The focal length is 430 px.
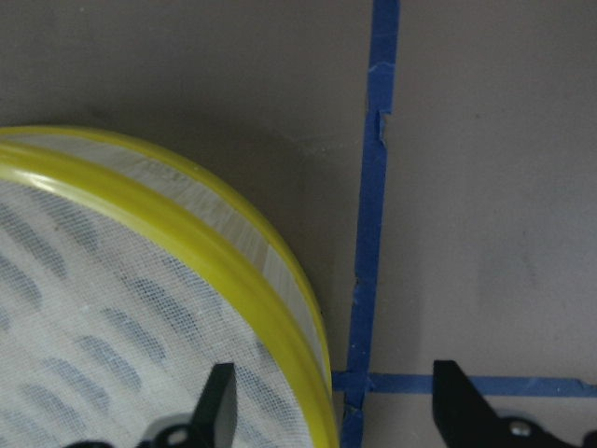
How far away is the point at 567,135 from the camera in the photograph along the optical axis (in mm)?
168

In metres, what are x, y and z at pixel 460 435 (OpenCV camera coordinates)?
(0.046, 0.061, 0.125)

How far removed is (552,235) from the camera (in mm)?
179

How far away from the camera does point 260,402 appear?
16.6 centimetres

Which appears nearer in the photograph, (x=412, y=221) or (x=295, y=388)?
(x=295, y=388)

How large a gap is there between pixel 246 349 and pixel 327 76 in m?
0.106

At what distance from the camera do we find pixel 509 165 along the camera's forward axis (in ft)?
0.561

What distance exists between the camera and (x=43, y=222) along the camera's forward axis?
0.490 ft

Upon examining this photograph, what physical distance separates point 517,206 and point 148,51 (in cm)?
15.5

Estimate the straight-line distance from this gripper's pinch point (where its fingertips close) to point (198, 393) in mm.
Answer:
53

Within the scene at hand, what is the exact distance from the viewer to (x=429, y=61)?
16.1 centimetres

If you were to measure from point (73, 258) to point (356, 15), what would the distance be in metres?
0.133

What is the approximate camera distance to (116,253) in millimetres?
152

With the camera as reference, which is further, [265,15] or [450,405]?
[265,15]

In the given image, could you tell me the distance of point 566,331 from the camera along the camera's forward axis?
19.0 cm

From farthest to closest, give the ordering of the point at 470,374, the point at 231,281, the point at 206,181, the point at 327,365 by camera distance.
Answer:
the point at 470,374 > the point at 327,365 > the point at 206,181 > the point at 231,281

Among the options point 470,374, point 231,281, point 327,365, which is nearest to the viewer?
point 231,281

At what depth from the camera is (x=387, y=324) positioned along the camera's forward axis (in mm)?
189

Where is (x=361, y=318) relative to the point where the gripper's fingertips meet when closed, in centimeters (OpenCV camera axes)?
(1.5, -1.7, 2.8)

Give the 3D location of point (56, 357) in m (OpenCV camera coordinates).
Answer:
(-0.093, 0.051, 0.165)

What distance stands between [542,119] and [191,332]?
156mm

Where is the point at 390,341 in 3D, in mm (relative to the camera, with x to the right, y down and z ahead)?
(40, 52, 191)

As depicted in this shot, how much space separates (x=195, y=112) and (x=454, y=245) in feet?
0.383

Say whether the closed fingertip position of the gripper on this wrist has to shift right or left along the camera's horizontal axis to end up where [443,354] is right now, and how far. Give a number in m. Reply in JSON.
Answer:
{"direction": "right", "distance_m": 0.052}

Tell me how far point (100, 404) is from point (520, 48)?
0.692 ft

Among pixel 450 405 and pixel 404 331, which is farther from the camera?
pixel 404 331

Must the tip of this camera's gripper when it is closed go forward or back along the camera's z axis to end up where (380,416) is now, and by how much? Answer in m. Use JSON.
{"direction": "forward", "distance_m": 0.041}
